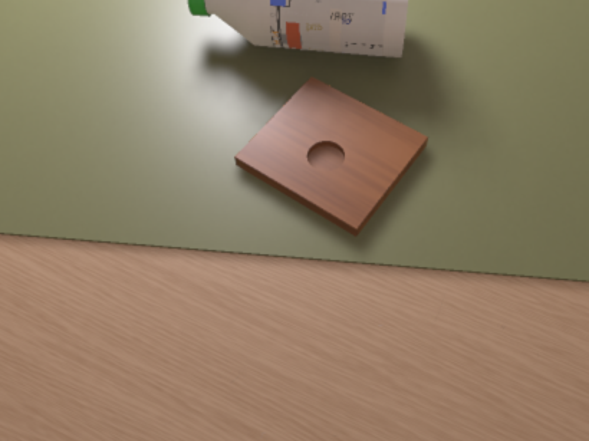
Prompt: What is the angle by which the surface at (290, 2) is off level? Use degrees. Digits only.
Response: 48

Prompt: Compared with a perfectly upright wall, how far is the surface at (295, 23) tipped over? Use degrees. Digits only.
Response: 15

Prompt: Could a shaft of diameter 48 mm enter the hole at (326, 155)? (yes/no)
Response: No.

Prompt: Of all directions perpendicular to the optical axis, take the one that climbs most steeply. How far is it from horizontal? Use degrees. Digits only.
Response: 31

